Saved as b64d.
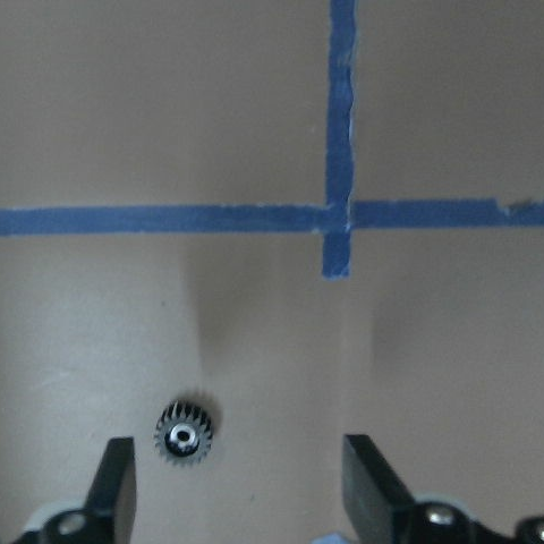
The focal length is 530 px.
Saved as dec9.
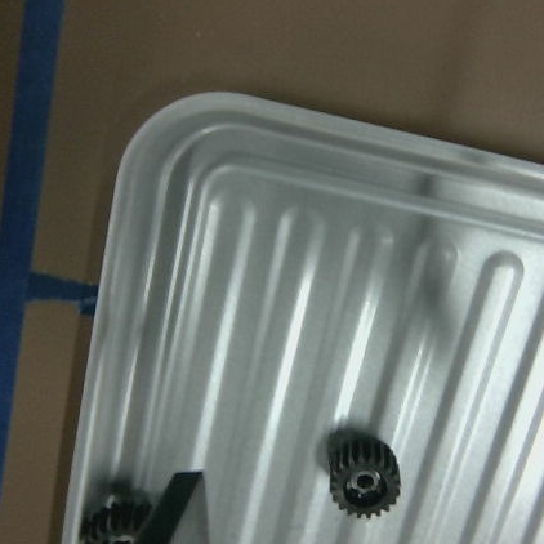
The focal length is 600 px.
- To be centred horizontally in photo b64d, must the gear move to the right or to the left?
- Right.
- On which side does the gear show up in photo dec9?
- Right.
